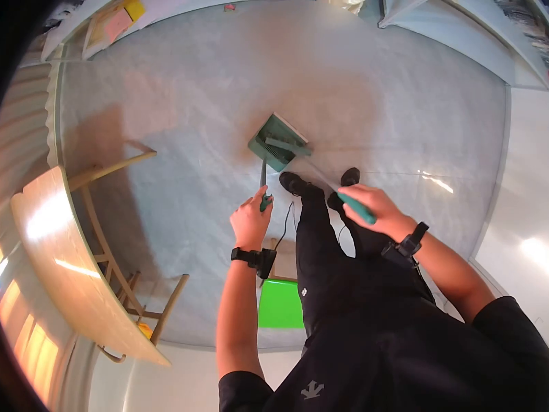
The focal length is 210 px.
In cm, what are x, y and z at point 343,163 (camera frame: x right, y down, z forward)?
(40.7, -25.8, 119.5)

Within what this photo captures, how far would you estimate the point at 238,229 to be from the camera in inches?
18.25

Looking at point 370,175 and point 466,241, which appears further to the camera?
point 466,241

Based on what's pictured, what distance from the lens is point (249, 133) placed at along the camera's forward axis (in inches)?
45.27

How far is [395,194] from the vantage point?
127.8cm

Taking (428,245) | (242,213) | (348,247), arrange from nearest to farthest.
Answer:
(428,245) → (242,213) → (348,247)

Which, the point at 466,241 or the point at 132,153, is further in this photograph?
the point at 466,241

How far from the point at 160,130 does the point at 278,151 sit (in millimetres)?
752

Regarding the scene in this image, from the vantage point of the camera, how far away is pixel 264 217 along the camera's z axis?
47.5 centimetres

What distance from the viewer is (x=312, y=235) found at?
0.73 meters

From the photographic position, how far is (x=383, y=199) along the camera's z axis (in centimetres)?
37.2

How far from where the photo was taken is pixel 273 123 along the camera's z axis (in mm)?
1058

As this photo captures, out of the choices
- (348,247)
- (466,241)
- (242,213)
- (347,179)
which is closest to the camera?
(242,213)

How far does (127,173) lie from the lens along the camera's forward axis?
115.4 cm

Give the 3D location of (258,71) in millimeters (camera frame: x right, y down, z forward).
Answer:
(-116, -750, 1007)

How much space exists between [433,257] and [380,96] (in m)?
1.07

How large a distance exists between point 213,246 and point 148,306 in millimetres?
1174

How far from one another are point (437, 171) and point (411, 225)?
4.173 ft

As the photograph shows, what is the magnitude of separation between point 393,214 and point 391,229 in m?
0.03

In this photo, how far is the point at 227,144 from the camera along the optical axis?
1.16 metres

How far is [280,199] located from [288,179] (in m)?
0.13

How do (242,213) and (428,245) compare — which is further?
(242,213)

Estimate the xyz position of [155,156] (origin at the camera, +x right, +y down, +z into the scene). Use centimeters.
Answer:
(-76.2, -31.3, 115.4)
